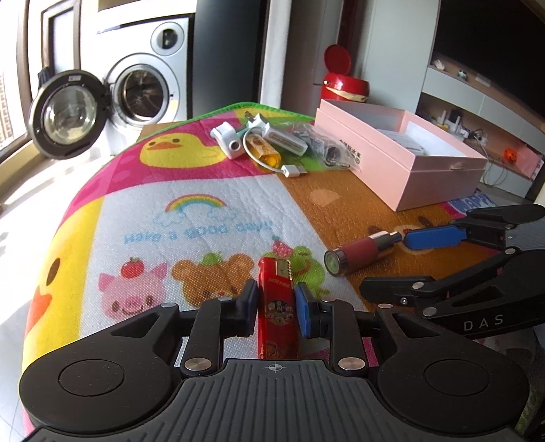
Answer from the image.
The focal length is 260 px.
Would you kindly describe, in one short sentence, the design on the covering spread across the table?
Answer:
It has colourful cartoon pictures, including animals and a rainbow.
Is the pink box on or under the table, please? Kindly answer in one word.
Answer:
On
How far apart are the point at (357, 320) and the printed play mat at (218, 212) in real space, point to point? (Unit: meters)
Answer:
0.166
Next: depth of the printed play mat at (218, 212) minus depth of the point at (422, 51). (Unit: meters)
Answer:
-0.998
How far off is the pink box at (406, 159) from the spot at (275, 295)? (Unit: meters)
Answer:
0.194
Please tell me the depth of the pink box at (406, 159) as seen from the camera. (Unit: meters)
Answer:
0.233
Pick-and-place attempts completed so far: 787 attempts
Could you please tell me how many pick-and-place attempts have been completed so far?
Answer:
787 attempts
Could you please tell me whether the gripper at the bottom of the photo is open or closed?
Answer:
Closed on an object
